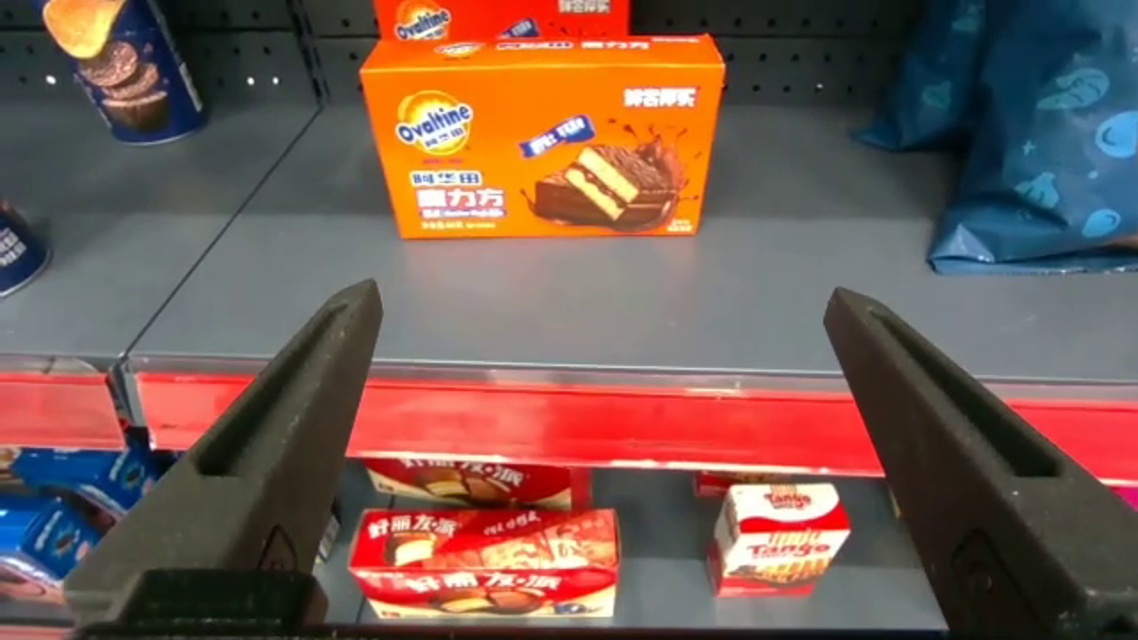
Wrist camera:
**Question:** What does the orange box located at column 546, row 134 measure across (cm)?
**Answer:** 9.9

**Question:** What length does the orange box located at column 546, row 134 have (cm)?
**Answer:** 16.7

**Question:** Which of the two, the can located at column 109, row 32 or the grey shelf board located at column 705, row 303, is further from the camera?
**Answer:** can

